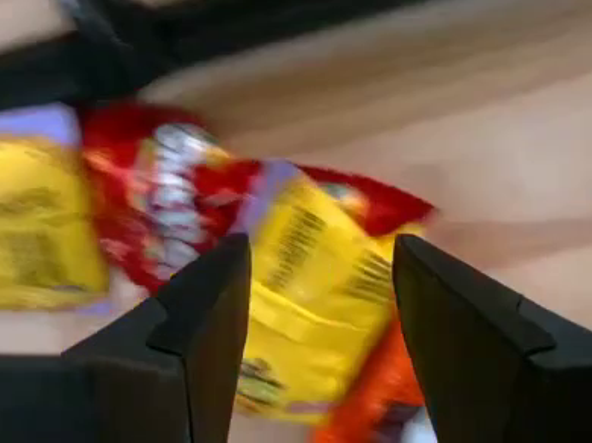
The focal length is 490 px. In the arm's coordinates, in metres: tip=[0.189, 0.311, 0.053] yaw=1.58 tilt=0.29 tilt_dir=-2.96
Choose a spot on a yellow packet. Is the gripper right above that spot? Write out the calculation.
Yellow packet: at (316, 275)
Where the gripper would land: (324, 241)
Error right in the image ≈ -0.002 m
Error up in the image ≈ -0.009 m
Image right, in the arm's axes = (cos(yaw), sin(yaw)) = (cos(1.58), sin(1.58)) = (-0.009, 1.000)
Image up, in the arm's axes = (-sin(yaw), cos(yaw)) = (-1.000, -0.009)
Move = error right × image right + error up × image up = -0.002 × (-0.009, 1.000) + (-0.009) × (-1.000, -0.009) = (0.009, -0.002) m
New position = tip + move = (0.189, 0.311) + (0.009, -0.002) = (0.198, 0.309) m
Distance to move = √(0.009² + (-0.002)²) = 0.009 m
Lined up (within 0.02 m)? 0.009 < 0.02, so yes
